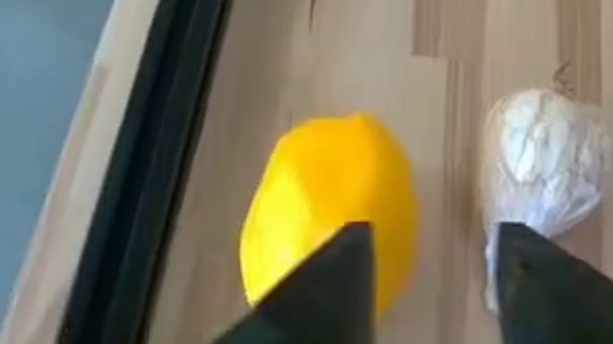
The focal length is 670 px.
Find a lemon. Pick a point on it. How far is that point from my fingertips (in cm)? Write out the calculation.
Where the fingertips would meet: at (443, 258), depth ≈ 11.0 cm
Lemon: at (326, 210), depth ≈ 17.7 cm
Ahead = object depth − fingertip depth = 17.7 − 11.0 = 6.7 cm
Right of the fingertips ≈ -2.5 cm
Down from the fingertips ≈ -0.1 cm
Distance = √(ahead² + right² + down²) = √(6.7² + (-2.5)² + (-0.1)²) = 7.2 cm
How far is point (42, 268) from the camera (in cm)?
20.4
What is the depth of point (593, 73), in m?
0.25
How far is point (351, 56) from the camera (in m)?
0.25
